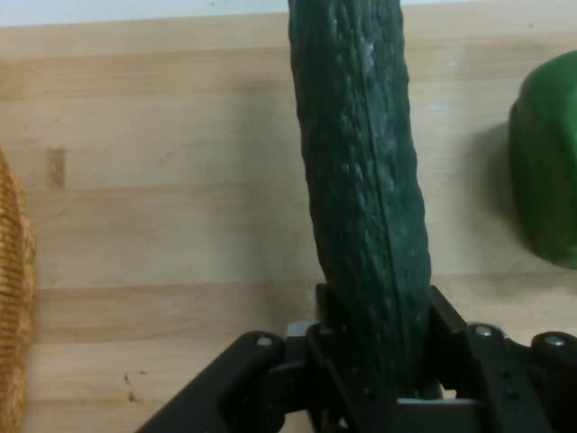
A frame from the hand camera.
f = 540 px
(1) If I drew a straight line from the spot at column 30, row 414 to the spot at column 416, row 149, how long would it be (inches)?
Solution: about 8.3 inches
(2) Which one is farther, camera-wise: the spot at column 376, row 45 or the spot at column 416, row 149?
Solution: the spot at column 416, row 149
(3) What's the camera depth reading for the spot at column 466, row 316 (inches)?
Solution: about 9.6 inches
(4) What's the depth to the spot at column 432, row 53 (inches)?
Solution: about 10.8 inches
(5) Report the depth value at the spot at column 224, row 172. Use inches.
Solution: about 10.4 inches
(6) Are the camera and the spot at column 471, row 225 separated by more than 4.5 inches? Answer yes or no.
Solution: yes
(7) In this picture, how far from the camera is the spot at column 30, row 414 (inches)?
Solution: about 9.4 inches
